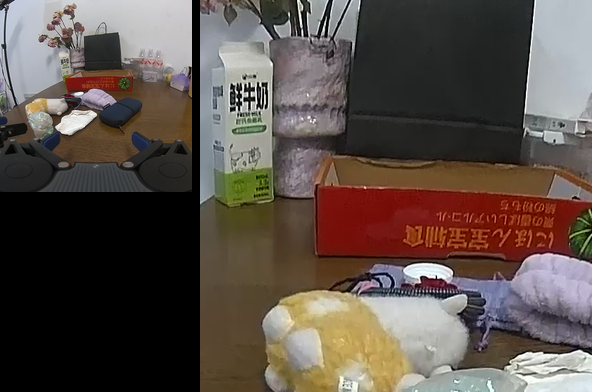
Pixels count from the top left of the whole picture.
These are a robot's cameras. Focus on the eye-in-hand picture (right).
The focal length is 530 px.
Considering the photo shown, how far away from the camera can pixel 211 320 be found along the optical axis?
37.3cm

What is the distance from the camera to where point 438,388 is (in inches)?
7.64

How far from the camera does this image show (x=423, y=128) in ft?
2.53

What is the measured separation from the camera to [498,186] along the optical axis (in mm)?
745

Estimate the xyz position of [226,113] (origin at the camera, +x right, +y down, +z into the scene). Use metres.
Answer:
(-0.235, -0.121, 0.704)

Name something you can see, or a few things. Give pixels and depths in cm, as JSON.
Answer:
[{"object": "plush toy", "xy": [358, 358], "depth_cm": 21.4}]

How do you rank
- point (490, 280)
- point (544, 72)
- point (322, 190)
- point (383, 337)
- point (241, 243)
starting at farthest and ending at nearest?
point (544, 72)
point (241, 243)
point (322, 190)
point (490, 280)
point (383, 337)

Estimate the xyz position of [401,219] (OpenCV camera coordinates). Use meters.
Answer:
(0.005, 0.023, 0.514)

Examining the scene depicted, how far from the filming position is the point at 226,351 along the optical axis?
1.076 ft

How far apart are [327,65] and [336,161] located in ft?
0.48

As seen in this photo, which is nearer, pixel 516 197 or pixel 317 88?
pixel 516 197

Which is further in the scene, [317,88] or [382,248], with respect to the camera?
[317,88]

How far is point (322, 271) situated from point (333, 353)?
0.892ft

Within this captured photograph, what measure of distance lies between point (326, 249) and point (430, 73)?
35.5 centimetres

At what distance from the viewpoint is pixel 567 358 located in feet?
1.00

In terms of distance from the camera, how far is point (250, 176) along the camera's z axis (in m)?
0.74

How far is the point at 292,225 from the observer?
635 millimetres

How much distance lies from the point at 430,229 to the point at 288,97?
0.35 metres
